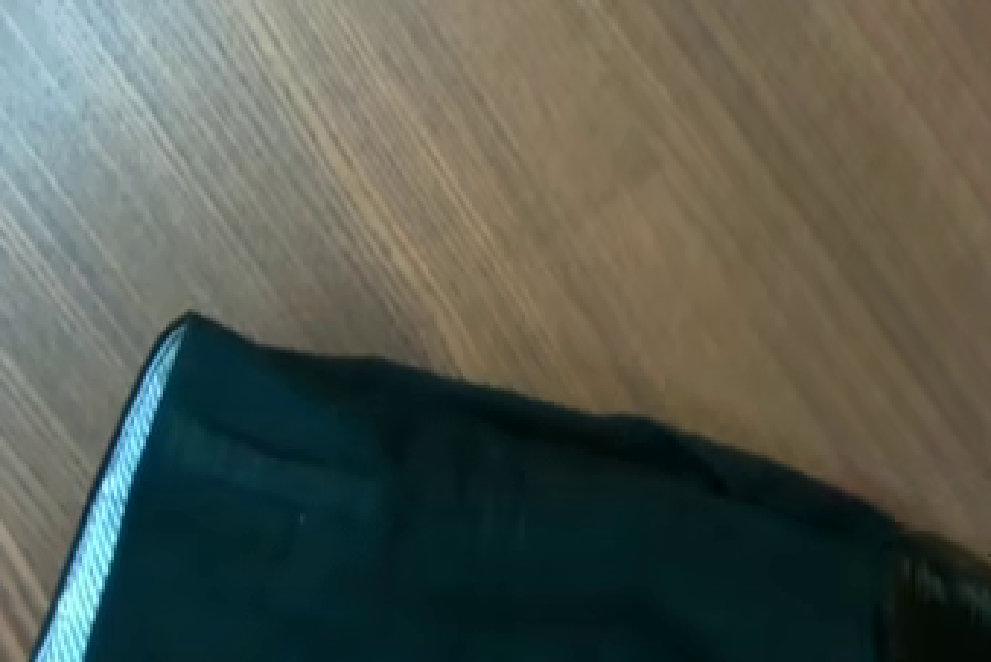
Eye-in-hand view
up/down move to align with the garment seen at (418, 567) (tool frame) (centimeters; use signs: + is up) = -13.0
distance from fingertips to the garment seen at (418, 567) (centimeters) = 18.5
